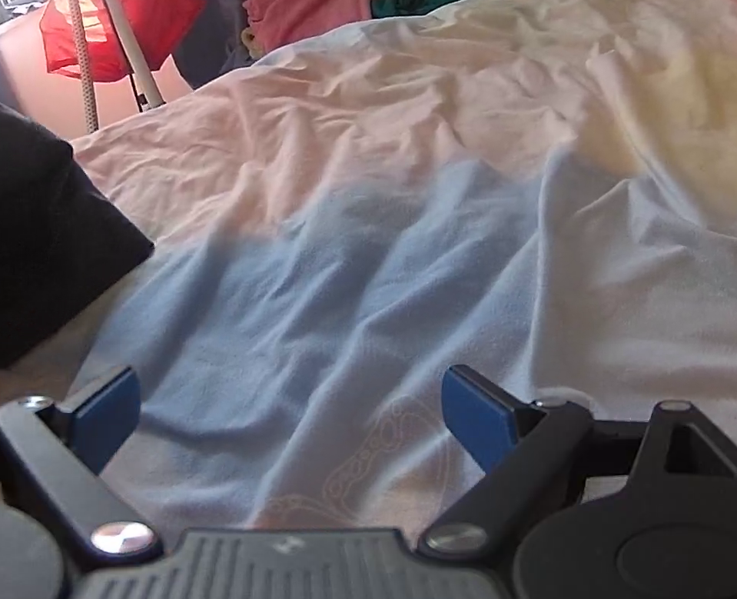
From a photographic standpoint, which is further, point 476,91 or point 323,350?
point 476,91

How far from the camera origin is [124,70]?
1252mm

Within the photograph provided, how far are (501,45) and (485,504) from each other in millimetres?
583

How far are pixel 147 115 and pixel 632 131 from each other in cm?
52.8

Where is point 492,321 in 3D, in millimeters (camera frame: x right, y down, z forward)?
(58, 11, 261)

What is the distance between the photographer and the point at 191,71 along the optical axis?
1.556m

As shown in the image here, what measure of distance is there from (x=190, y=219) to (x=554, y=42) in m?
0.407

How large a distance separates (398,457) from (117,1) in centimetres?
120.4

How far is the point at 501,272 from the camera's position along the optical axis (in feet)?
0.952

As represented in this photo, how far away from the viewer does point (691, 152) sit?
0.348 m

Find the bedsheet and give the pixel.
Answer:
(436,238)

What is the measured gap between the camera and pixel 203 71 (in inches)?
61.91

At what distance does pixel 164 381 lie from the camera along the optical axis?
28.8cm

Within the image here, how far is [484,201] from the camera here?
344 millimetres

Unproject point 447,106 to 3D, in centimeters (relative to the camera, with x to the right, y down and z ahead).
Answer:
(7.1, -16.3, 46.9)

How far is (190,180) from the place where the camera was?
492 mm

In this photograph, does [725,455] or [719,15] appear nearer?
[725,455]

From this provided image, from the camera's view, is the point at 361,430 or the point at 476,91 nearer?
the point at 361,430
